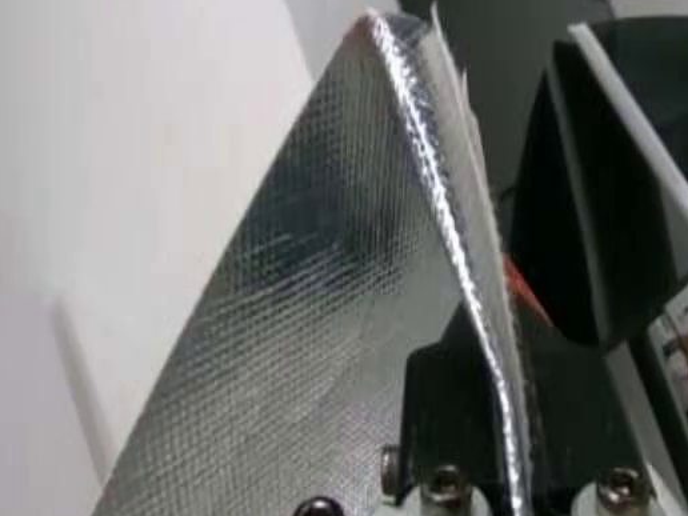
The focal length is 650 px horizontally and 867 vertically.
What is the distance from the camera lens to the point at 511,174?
36.35 inches

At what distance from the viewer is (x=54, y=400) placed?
1468 millimetres

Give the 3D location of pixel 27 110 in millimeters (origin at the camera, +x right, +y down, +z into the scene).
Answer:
(-682, -238, 1538)

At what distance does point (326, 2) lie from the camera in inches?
41.43

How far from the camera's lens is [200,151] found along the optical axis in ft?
3.823

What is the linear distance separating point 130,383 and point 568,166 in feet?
3.071

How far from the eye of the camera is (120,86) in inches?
50.97

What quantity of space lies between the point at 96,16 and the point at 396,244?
130.0cm

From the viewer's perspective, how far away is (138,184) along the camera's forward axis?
4.251 ft

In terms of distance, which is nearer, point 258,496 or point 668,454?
point 258,496

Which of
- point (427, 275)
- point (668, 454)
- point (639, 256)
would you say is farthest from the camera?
point (668, 454)

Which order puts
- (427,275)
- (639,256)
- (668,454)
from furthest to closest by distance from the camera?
(668,454)
(639,256)
(427,275)

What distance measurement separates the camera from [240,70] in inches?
42.33

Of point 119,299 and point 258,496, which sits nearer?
point 258,496

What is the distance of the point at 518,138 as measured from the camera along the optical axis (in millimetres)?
964

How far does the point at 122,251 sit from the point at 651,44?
41.50 inches

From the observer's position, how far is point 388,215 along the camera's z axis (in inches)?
6.21

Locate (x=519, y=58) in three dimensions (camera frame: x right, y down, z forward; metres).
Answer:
(0.285, -0.242, 1.029)

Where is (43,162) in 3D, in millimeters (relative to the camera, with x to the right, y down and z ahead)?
(-644, -152, 1520)

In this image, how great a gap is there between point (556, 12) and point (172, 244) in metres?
0.791

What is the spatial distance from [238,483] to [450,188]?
87 mm

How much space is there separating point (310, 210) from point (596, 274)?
3.100 ft
